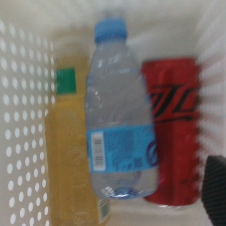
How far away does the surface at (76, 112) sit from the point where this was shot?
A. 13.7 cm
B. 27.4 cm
B. 27.4 cm
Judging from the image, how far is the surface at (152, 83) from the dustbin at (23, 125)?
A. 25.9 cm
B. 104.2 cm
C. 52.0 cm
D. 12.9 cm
D. 12.9 cm
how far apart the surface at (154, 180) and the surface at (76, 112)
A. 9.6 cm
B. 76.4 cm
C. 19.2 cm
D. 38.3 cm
A. 9.6 cm
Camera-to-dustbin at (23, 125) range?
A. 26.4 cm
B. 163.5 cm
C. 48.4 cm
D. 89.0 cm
A. 26.4 cm
